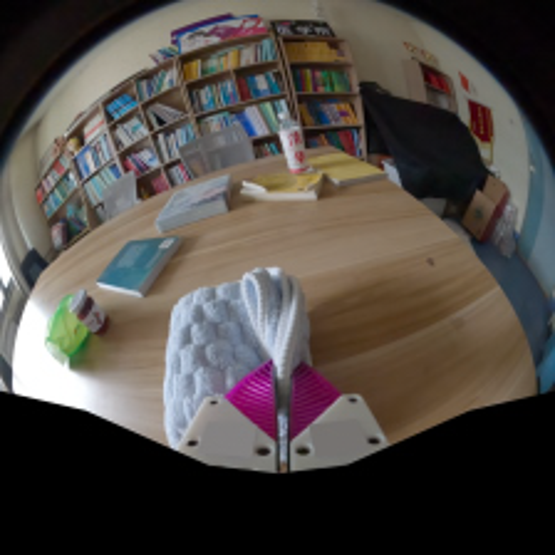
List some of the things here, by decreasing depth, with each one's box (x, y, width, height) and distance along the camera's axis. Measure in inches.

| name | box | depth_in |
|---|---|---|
| gray chair | [104, 171, 37, 50] | 61.0 |
| gray chair | [178, 124, 77, 54] | 48.5 |
| open yellow book | [310, 154, 77, 32] | 22.7 |
| open yellow book | [240, 171, 85, 30] | 21.5 |
| thick gray book | [156, 176, 74, 57] | 21.0 |
| white plastic bottle | [278, 111, 32, 62] | 19.9 |
| teal book | [97, 235, 84, 62] | 16.8 |

